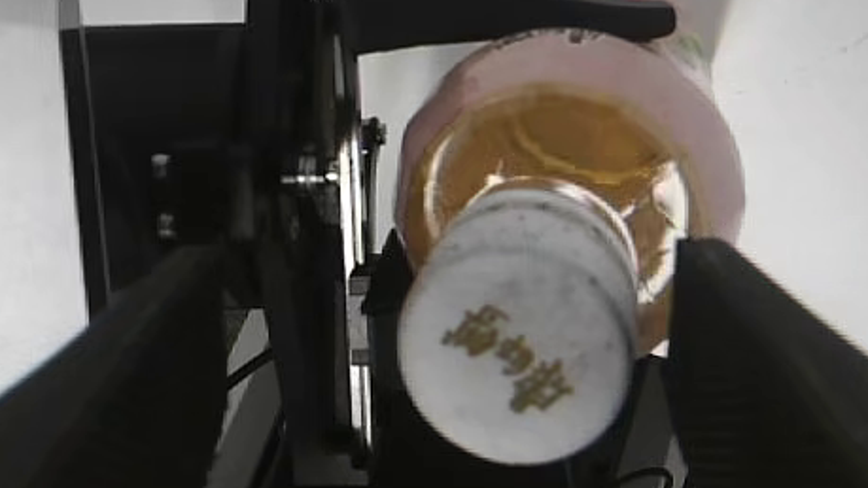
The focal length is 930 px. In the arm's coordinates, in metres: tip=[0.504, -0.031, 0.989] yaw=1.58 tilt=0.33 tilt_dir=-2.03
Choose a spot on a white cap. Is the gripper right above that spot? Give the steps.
White cap: at (519, 333)
Where the gripper would land: (449, 313)
Gap right in the picture ≈ 0.012 m
Gap up in the picture ≈ 0.006 m, after correcting for the viewing angle (in raw pixels, the point is below the landing spot)
Picture right, in the arm's axes = (cos(yaw), sin(yaw)) = (cos(1.58), sin(1.58)) = (-0.009, 1.000)
Picture up, in the arm's axes = (-sin(yaw), cos(yaw)) = (-1.000, -0.009)
Move = gap right × picture right + gap up × picture up = 0.012 × (-0.009, 1.000) + 0.006 × (-1.000, -0.009) = (-0.006, 0.012) m
Goal = tip + move = (0.504, -0.031) + (-0.006, 0.012) = (0.498, -0.019) m
Length of the move = √((-0.006)² + 0.012²) = 0.013 m
Lined up (within 0.02 m)? 0.013 < 0.02, so yes
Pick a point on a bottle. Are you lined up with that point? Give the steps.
Bottle: at (560, 161)
Where the gripper would land: (449, 313)
Gap right in the picture ≈ 0.010 m
Gap up in the picture ≈ 0.013 m
Picture right, in the arm's axes = (cos(yaw), sin(yaw)) = (cos(1.58), sin(1.58)) = (-0.009, 1.000)
Picture up, in the arm's axes = (-sin(yaw), cos(yaw)) = (-1.000, -0.009)
Move = gap right × picture right + gap up × picture up = 0.010 × (-0.009, 1.000) + 0.013 × (-1.000, -0.009) = (-0.013, 0.010) m
Goal = tip + move = (0.504, -0.031) + (-0.013, 0.010) = (0.491, -0.021) m
Length of the move = √((-0.013)² + 0.010²) = 0.016 m
Lined up (within 0.02 m)? 0.016 < 0.02, so yes
